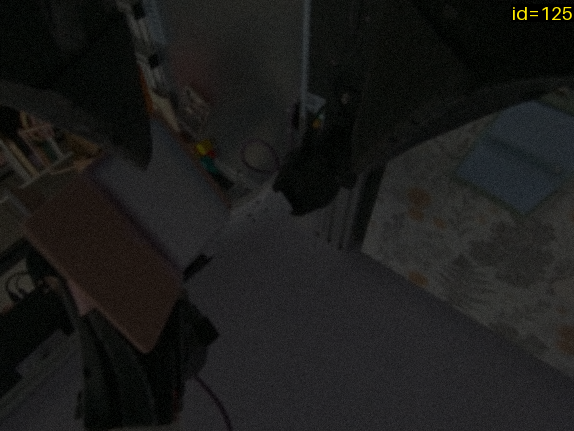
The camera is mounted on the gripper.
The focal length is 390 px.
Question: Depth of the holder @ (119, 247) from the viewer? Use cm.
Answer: approximately 20.1 cm

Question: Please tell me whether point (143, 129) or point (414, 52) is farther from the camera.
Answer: point (143, 129)

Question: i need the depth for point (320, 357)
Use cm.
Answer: approximately 74.1 cm

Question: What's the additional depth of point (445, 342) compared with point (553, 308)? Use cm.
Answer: approximately 15.3 cm

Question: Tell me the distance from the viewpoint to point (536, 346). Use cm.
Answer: approximately 68.9 cm

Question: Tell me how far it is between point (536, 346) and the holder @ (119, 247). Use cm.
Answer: approximately 73.3 cm

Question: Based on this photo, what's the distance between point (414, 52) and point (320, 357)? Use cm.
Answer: approximately 71.7 cm

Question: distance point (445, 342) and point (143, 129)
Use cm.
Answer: approximately 76.7 cm

